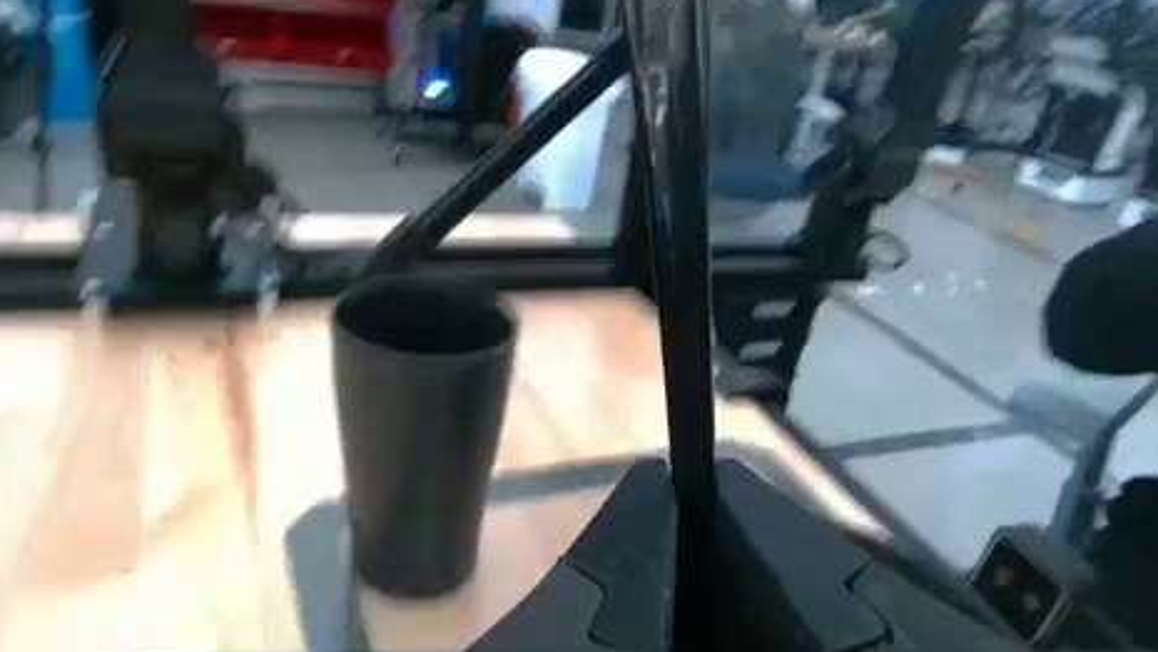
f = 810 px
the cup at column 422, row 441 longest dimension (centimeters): 14.4
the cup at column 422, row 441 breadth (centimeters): 6.5
